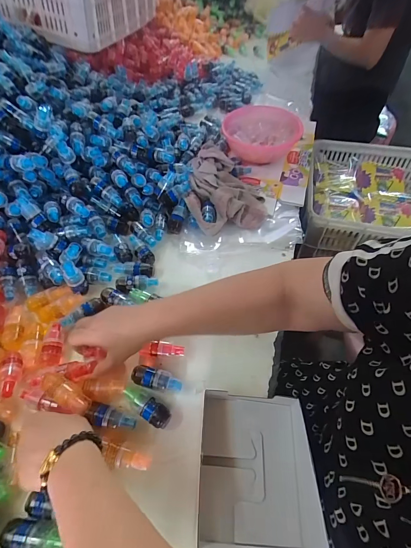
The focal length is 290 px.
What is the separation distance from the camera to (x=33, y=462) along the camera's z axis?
1.020ft

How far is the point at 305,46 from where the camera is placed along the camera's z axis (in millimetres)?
1269

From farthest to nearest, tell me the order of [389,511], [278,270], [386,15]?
[386,15] → [278,270] → [389,511]

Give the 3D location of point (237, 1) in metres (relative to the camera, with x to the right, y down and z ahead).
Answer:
(0.206, -1.746, 1.890)

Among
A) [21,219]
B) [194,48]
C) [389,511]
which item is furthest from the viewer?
[194,48]

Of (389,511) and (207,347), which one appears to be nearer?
(389,511)

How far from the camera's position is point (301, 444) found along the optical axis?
39.8cm

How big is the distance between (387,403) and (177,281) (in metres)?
0.400

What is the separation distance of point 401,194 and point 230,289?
31.38 inches

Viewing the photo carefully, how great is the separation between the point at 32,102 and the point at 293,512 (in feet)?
2.892

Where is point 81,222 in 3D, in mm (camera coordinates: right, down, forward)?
(-256, -106, 609)

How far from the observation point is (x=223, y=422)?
418mm

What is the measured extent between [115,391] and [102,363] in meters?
0.051

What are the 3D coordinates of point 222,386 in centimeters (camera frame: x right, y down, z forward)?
(2.6, 17.4, 45.7)

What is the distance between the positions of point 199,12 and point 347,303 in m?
1.964

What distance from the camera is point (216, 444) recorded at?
398 mm

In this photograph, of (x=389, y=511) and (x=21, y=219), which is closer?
(x=389, y=511)

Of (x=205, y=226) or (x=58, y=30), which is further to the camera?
(x=58, y=30)

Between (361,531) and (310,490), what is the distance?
127 mm

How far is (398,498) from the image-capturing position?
0.237 m

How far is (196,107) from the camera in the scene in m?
1.019

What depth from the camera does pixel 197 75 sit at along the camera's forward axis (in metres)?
1.123

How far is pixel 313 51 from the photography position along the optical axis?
129.9cm
